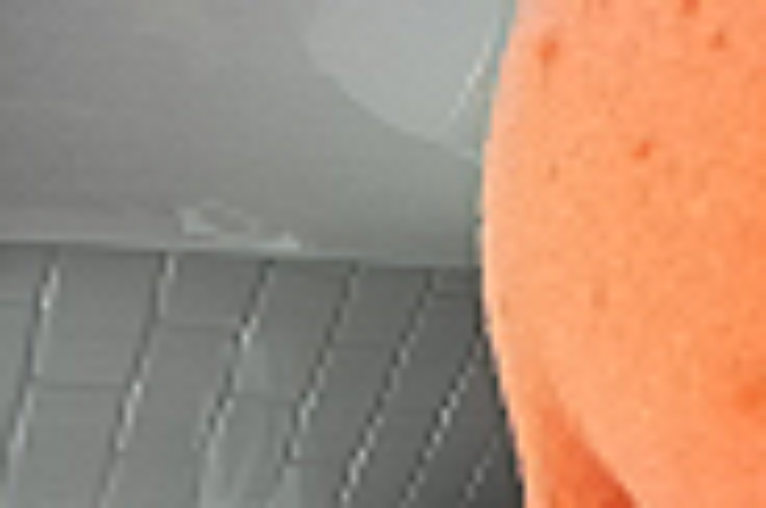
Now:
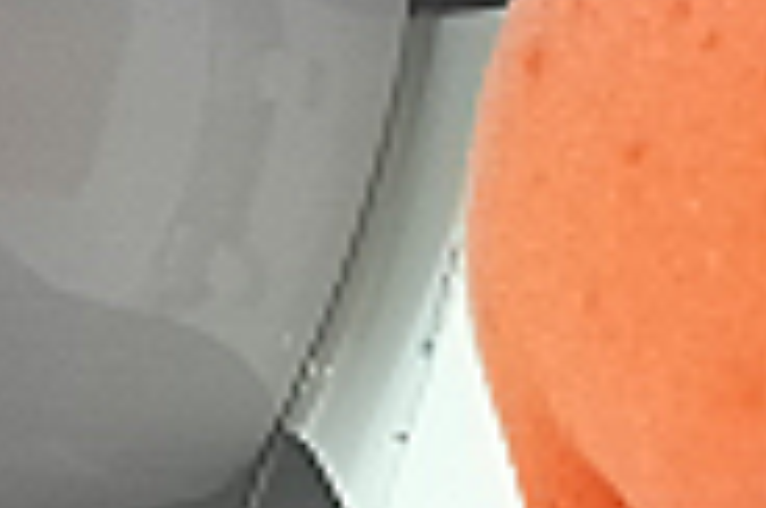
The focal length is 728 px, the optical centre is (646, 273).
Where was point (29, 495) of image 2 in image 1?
[408, 237]
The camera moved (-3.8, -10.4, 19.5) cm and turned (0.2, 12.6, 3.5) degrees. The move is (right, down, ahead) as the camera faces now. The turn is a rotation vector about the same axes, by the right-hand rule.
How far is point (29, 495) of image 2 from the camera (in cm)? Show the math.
Match in image 1: (408, 237)
Lens distortion: small
With the camera's turn undone = (408, 237) rotated by (-0.2, -12.6, -3.5) degrees = (212, 257)
Disparity in y = 257 - 495 = -238 px
Pixels from centre = 257 - 273 = -16 px
Depth = (focal length · move down - pixels from centre · move ahead) / disparity = (728 · (-10.4) - (-16) · 19.5) / (-238) = (-7571.2 - (-312)) / (-238) = -7259.2 / (-238) = 30.5 cm
